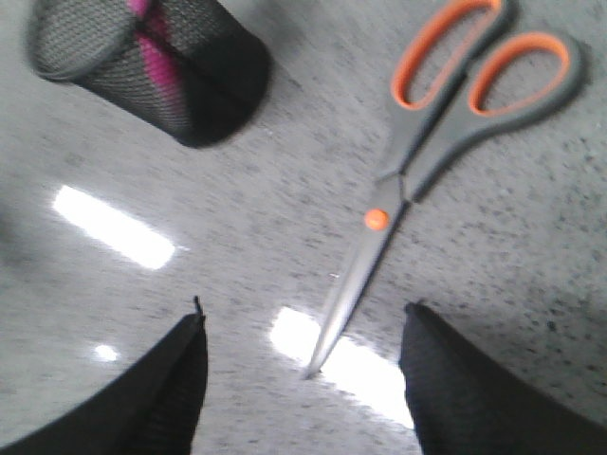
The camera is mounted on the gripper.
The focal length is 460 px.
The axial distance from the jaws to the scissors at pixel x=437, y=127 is 0.107 m.
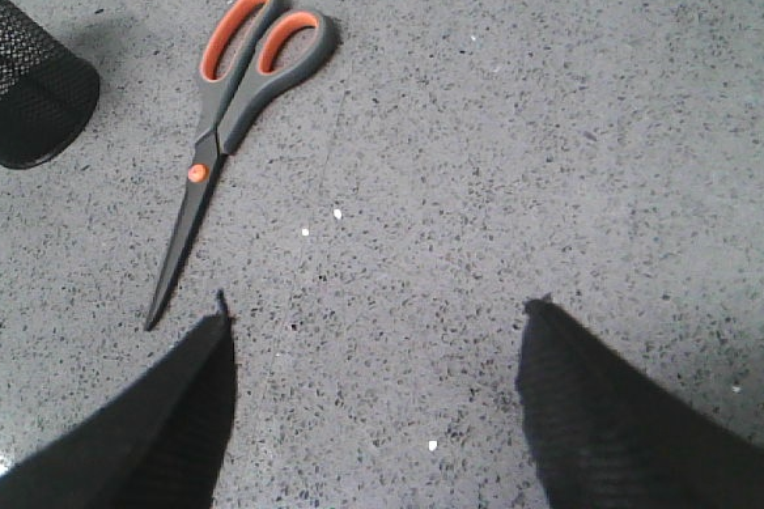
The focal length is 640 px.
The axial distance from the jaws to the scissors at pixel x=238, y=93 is 0.239 m.
